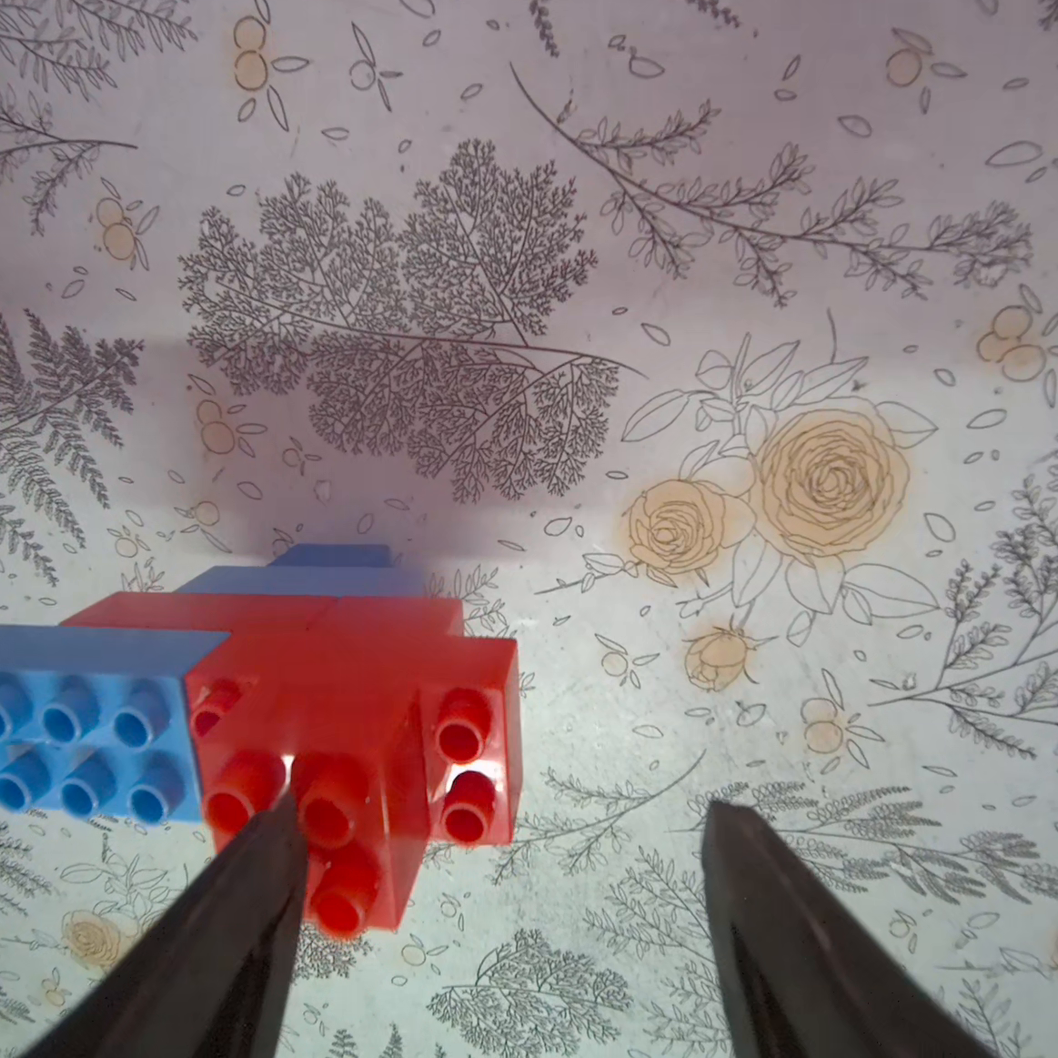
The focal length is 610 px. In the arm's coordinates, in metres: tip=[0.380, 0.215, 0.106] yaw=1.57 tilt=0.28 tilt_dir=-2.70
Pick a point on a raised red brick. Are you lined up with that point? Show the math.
Raised red brick: pixel (365, 856)
Going straight down, the gripper lands at: (554, 614)
Error right in the image ≈ -0.025 m
Error up in the image ≈ -0.001 m
Image right, in the arm's axes = (cos(yaw), sin(yaw)) = (cos(1.57), sin(1.57)) = (0.001, 1.000)
Image up, in the arm's axes = (-sin(yaw), cos(yaw)) = (-1.000, 0.001)
Move = error right · image right + error up · image up = -0.025 · (0.001, 1.000) + (-0.001) · (-1.000, 0.001) = (0.001, -0.025) m
Target = tip + move = (0.380, 0.215) + (0.001, -0.025) = (0.381, 0.190) m
Distance to move = √(0.001² + (-0.025)²) = 0.025 m
Lined up (within 0.02 m)? 0.025 ≥ 0.02, so no
